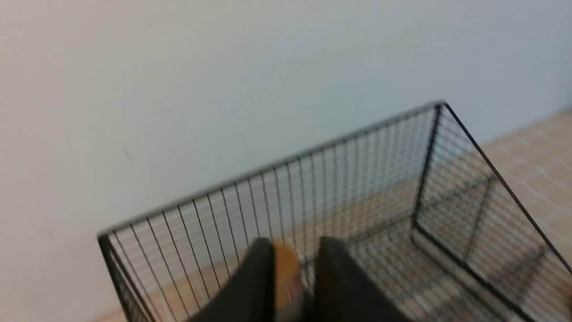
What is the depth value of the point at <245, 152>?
0.449 m from the camera.
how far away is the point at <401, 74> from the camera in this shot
Approximately 0.502 m.
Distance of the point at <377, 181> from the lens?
The point at <377, 181> sits about 0.619 m away.
